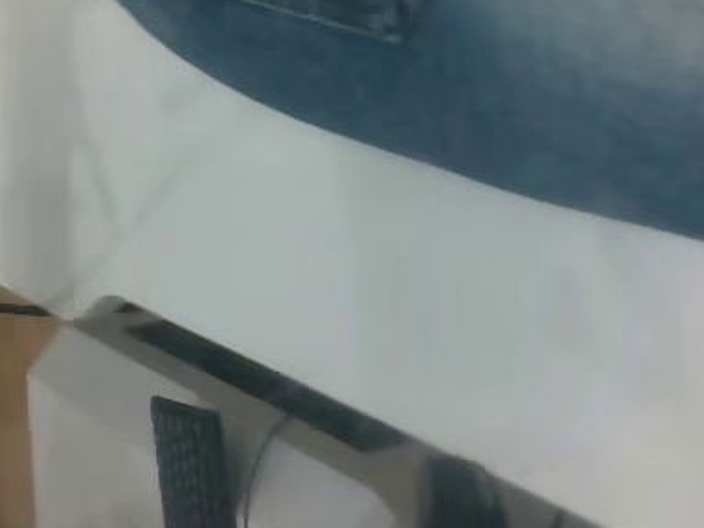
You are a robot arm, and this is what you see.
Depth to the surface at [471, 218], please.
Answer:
Roughly 30.3 centimeters from the viewpoint.
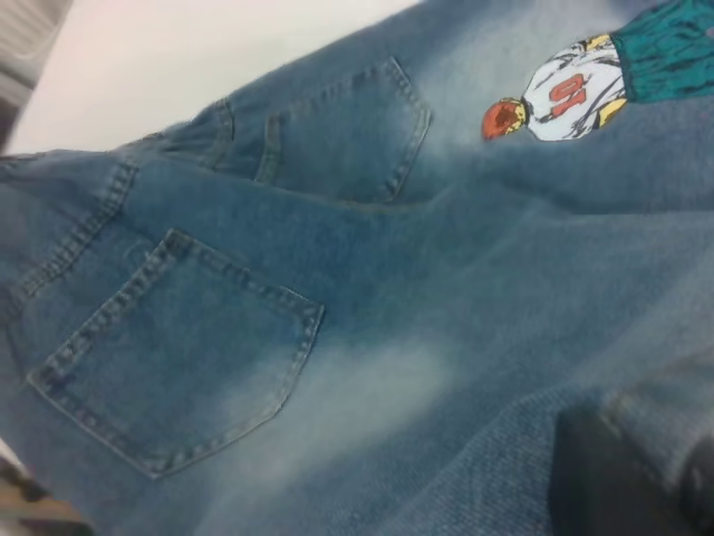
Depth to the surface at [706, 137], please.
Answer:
Roughly 34.2 centimeters from the viewpoint.
